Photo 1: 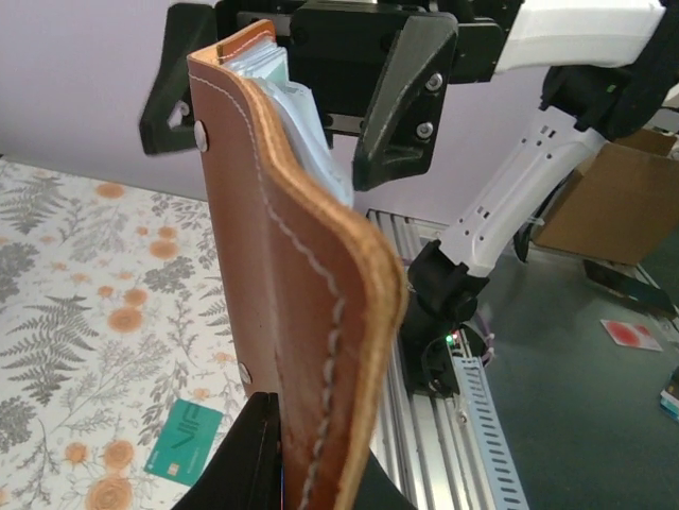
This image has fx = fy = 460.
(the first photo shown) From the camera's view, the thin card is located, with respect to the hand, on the left.
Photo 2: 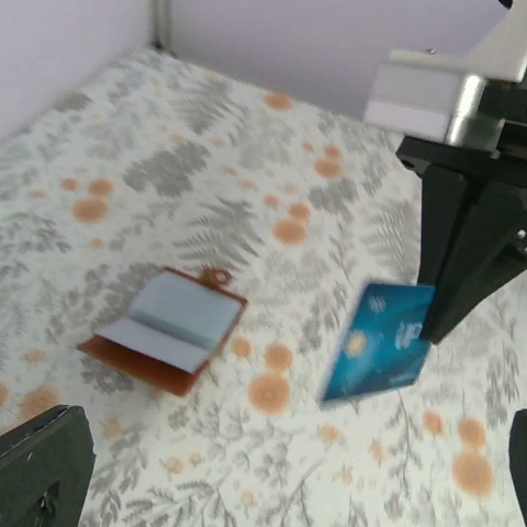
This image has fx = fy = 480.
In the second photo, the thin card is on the right.
